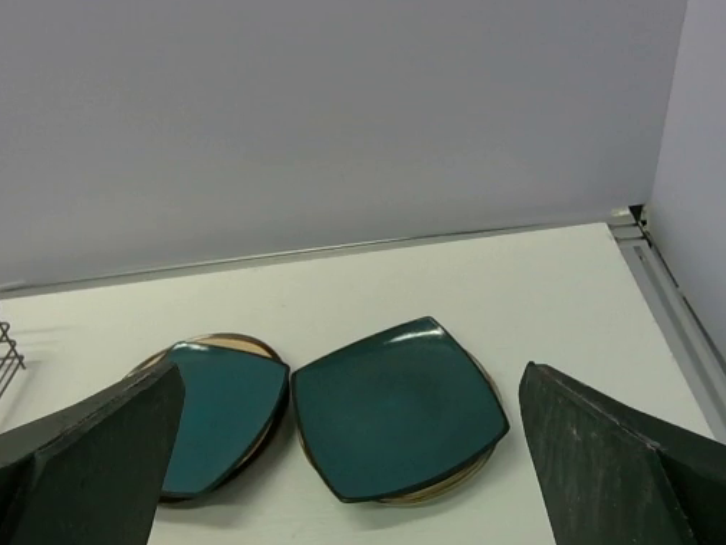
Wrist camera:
Operator: Find which of the point at <109, 479> and the point at <181, 350> lies farther from the camera. Tell me briefly.
Robot: That would be the point at <181, 350>.
Operator: I'm checking: the point at <577, 360> further than 0.98 metres from the camera?
Robot: No.
Operator: Need depth of the point at <273, 432> from the camera. (Unit: metres) A rough figure will do. Tell me briefly.
Robot: Looks like 0.58 metres.
